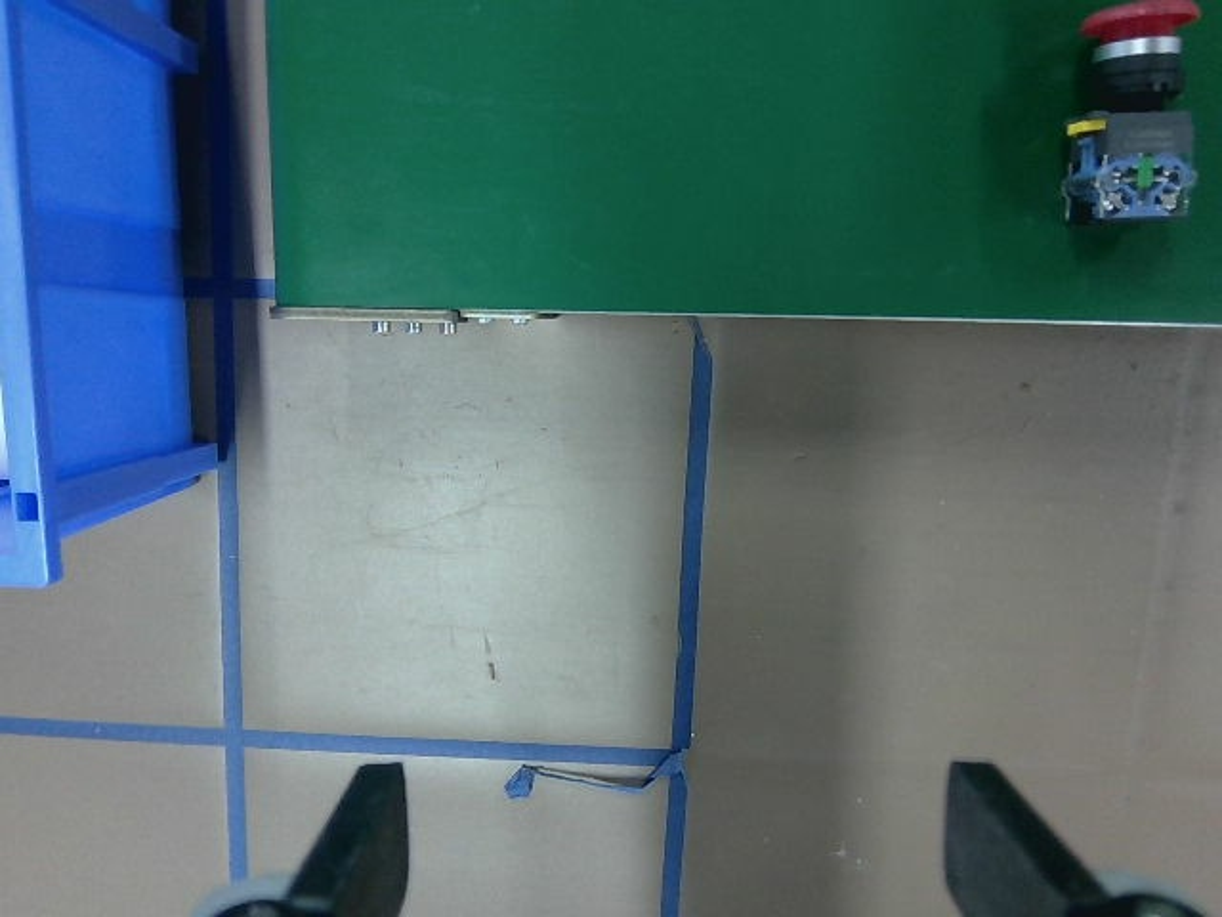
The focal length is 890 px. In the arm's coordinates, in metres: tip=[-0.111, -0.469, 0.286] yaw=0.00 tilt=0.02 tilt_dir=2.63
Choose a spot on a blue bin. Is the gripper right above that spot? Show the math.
Blue bin: at (96, 430)
Where the gripper would land: (652, 513)
Offset right in the picture: about -0.229 m
Offset up in the picture: about 0.053 m
Picture right, in the arm's axes = (cos(yaw), sin(yaw)) = (cos(0.00), sin(0.00)) = (1.000, 0.000)
Picture up, in the arm's axes = (-sin(yaw), cos(yaw)) = (0.000, 1.000)
Move = offset right * picture right + offset up * picture up = -0.229 * (1.000, 0.000) + 0.053 * (0.000, 1.000) = (-0.229, 0.053) m
Target = tip + move = (-0.111, -0.469) + (-0.229, 0.053) = (-0.340, -0.416) m
Length of the move = sqrt((-0.229)^2 + 0.053^2) = 0.235 m
Lined up (within 0.02 m)? 0.235 >= 0.02, so no
